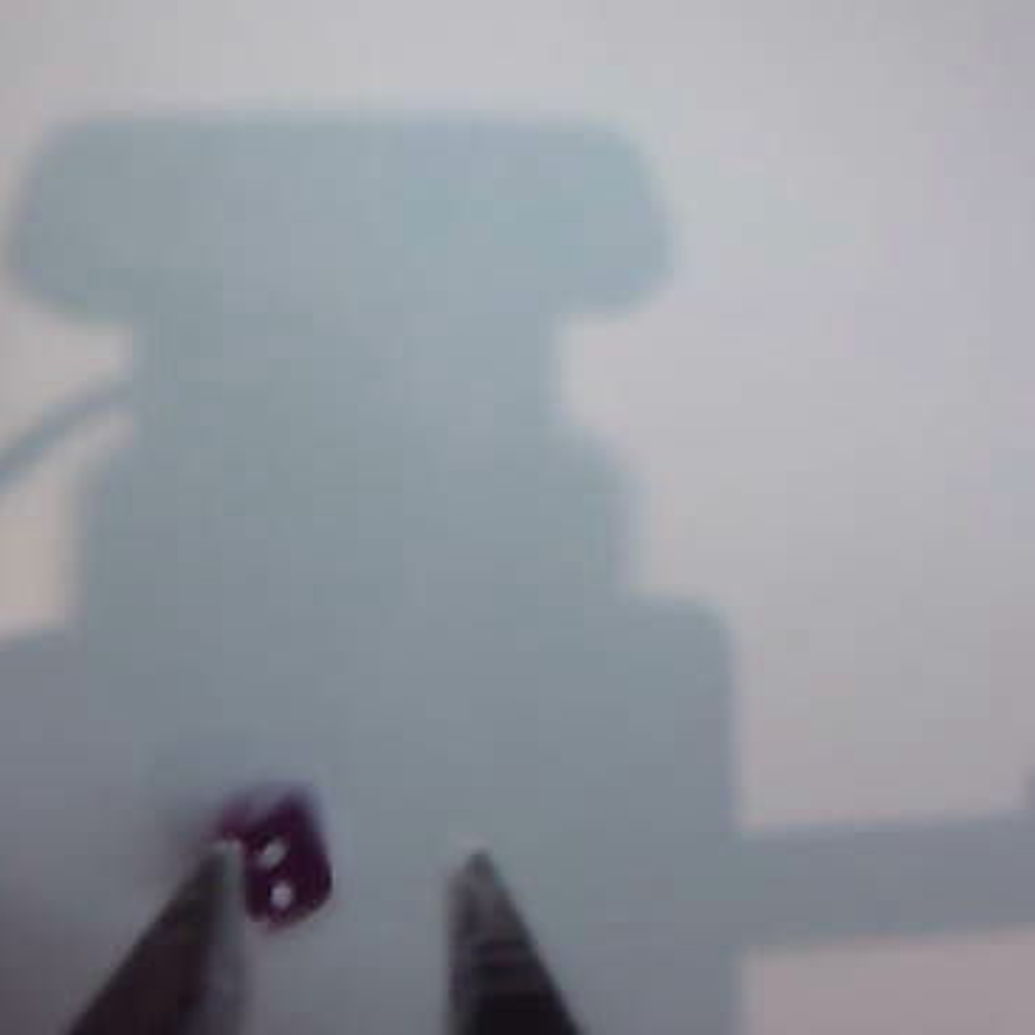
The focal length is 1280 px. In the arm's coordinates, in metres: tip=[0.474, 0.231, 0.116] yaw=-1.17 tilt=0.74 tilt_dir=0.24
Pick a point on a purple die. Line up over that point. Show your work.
Purple die: pixel (280, 864)
Where the gripper would land: (318, 739)
Error right in the image ≈ -0.004 m
Error up in the image ≈ -0.012 m
Image right, in the arm's axes = (cos(yaw), sin(yaw)) = (cos(-1.17), sin(-1.17)) = (0.390, -0.921)
Image up, in the arm's axes = (-sin(yaw), cos(yaw)) = (0.921, 0.390)
Move = error right · image right + error up · image up = -0.004 · (0.390, -0.921) + (-0.012) · (0.921, 0.390) = (-0.013, -0.001) m
Goal = tip + move = (0.474, 0.231) + (-0.013, -0.001) = (0.461, 0.230) m
Distance to move = √((-0.013)² + (-0.001)²) = 0.013 m
Lined up already (within 0.02 m)? 0.013 < 0.02, so yes
